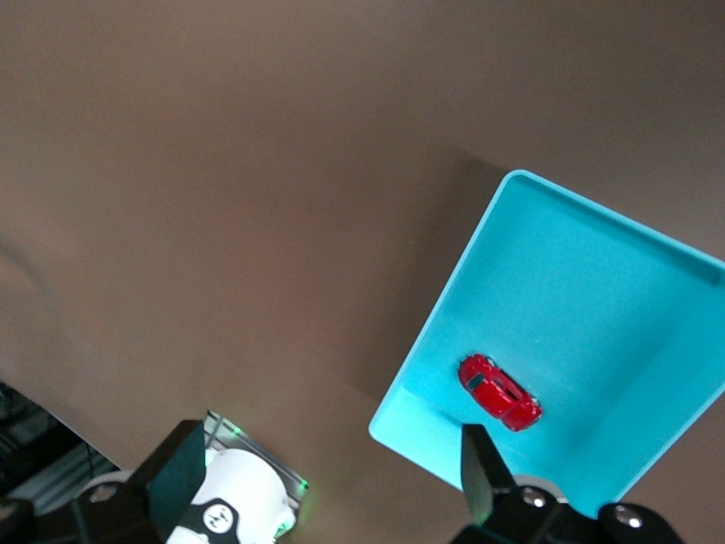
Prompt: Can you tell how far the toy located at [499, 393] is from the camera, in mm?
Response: 488 millimeters.

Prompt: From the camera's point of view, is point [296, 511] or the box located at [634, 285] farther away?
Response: Point [296, 511].

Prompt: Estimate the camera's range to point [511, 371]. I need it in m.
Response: 0.50 meters.

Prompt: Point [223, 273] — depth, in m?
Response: 0.58 meters.

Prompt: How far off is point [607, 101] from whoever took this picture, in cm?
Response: 41 centimeters.

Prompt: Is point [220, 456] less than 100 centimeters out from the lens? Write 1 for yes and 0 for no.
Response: 1

